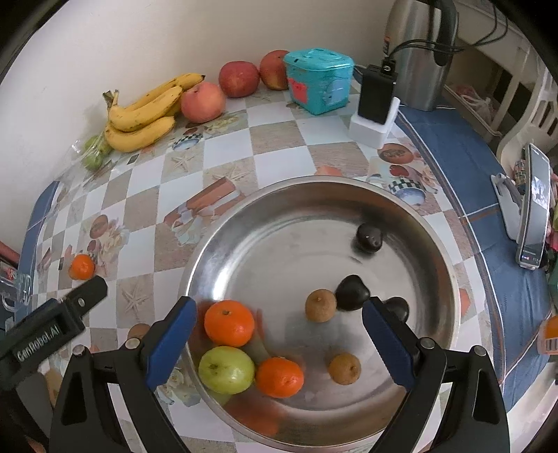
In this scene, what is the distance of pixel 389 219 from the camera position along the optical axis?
6.98 inches

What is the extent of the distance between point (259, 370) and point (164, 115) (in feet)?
1.288

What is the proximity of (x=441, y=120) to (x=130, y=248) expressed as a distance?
0.533 m

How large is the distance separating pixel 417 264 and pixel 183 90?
1.375 feet

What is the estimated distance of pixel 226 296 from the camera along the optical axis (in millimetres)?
186

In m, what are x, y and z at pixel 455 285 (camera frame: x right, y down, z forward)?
(0.148, 0.039, 0.131)

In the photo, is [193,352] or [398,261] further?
[398,261]

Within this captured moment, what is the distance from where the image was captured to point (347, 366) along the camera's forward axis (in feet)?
0.433

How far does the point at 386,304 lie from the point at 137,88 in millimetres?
561

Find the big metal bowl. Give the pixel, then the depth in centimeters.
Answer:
(436, 244), 14.7 centimeters

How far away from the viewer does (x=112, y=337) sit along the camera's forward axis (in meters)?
0.182

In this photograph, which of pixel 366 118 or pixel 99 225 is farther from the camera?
pixel 99 225

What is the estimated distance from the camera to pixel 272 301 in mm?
182

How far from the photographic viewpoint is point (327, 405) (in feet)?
0.454

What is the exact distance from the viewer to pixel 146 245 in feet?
0.732

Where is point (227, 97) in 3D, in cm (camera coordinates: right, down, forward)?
(-9.3, -26.5, 32.7)

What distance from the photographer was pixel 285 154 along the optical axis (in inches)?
9.60

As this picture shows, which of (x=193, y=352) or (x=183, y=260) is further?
(x=183, y=260)

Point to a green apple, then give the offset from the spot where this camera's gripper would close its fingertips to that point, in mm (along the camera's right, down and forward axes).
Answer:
(227, 369), offset (-34, 49, -11)
